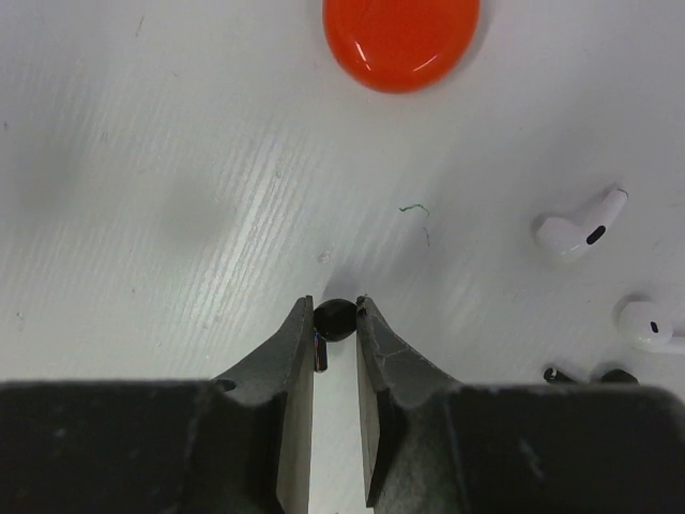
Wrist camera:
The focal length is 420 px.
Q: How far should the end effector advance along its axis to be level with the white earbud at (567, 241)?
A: Approximately 1 centimeter
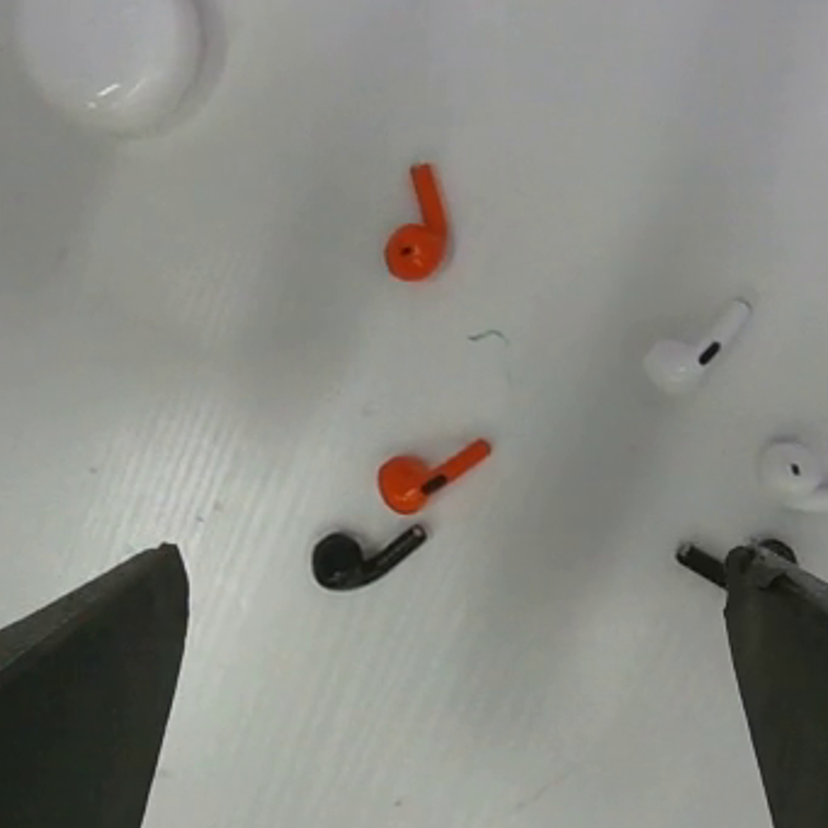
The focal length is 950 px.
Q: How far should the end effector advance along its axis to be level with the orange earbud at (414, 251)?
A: Approximately 12 centimeters
